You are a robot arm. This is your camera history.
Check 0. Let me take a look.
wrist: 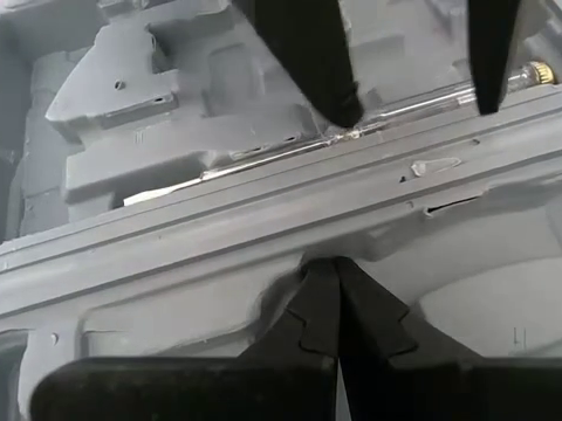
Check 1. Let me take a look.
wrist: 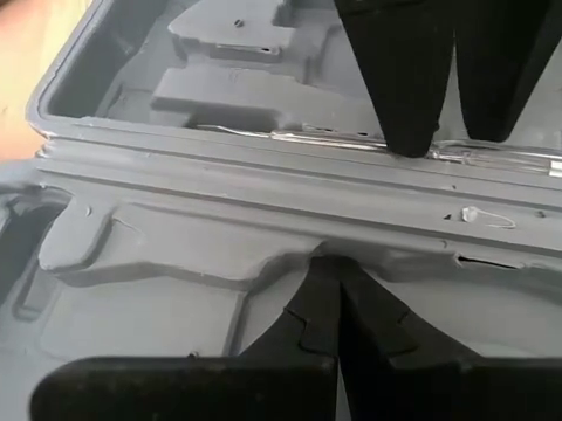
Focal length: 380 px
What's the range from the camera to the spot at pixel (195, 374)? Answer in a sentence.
The spot at pixel (195, 374) lies at roughly 35 millimeters from the camera.
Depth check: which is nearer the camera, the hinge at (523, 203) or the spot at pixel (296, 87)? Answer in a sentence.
The hinge at (523, 203) and the spot at pixel (296, 87) differ in depth, and the closer of them is the hinge at (523, 203).
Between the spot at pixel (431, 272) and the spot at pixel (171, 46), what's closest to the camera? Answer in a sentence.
The nearer to the camera, of the spot at pixel (431, 272) and the spot at pixel (171, 46), is the spot at pixel (431, 272).
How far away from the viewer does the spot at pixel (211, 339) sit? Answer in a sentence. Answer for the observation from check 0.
In camera coordinates, the spot at pixel (211, 339) has a depth of 94 millimeters.
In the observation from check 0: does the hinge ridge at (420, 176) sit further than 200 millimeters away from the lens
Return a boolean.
False
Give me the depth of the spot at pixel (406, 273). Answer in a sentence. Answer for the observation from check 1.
The distance between the lens and the spot at pixel (406, 273) is 97 millimeters.
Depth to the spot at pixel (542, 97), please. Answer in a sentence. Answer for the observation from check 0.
The camera sees the spot at pixel (542, 97) at a depth of 101 millimeters.
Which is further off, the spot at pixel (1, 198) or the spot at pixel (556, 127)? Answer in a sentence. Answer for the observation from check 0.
Seen from the camera, of the spot at pixel (1, 198) and the spot at pixel (556, 127) the further one is the spot at pixel (1, 198).
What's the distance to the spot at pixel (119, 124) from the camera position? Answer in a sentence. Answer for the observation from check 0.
In camera coordinates, the spot at pixel (119, 124) has a depth of 129 millimeters.
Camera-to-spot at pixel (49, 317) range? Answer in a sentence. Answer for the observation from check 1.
By my estimate, the spot at pixel (49, 317) is 110 millimeters from the camera.
